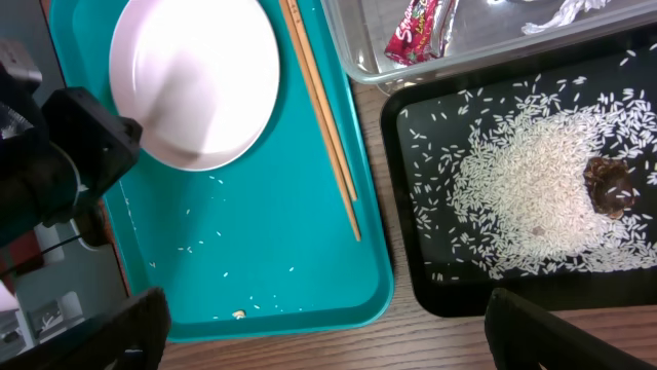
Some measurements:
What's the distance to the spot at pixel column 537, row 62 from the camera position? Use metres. roughly 0.253 metres
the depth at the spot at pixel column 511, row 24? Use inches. roughly 9.8 inches
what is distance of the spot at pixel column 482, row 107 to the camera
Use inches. roughly 10.6 inches
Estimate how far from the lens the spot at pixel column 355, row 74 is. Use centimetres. roughly 26.5 centimetres
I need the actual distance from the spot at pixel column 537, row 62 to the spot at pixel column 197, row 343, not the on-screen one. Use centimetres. roughly 44.5 centimetres
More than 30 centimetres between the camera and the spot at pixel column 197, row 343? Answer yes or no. yes
